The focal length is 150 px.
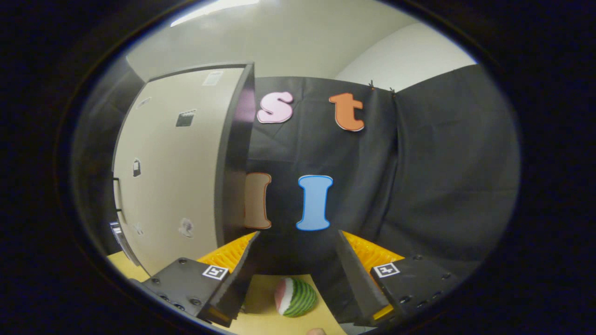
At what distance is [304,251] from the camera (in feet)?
2.38

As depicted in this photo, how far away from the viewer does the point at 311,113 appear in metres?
0.71

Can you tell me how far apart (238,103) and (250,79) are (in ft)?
0.37

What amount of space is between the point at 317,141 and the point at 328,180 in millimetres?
220

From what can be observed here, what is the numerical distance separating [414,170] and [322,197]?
0.47m

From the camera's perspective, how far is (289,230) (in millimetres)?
720

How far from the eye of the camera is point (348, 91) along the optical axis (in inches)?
28.00

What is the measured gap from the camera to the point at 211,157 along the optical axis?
240 millimetres

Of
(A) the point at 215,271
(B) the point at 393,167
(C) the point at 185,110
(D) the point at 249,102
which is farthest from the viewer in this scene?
(B) the point at 393,167

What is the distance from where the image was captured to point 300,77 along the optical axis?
0.69 meters

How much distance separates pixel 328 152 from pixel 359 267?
676 millimetres

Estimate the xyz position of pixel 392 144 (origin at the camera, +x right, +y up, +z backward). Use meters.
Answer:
(0.469, 0.174, -0.672)

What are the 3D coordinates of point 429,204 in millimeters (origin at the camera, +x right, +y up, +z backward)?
(520, -143, -448)

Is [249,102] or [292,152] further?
[292,152]

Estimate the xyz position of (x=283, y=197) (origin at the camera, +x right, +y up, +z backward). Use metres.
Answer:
(-0.087, -0.129, -0.717)

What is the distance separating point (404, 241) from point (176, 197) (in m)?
0.82

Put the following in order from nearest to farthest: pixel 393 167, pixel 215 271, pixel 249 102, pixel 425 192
pixel 215 271 < pixel 249 102 < pixel 425 192 < pixel 393 167

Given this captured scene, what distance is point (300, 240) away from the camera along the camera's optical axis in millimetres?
724

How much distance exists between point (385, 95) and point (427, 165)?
543 millimetres

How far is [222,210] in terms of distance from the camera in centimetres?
24.8

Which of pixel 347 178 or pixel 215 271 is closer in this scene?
pixel 215 271

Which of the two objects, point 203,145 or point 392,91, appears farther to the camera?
point 392,91

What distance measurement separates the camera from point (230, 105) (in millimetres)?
248
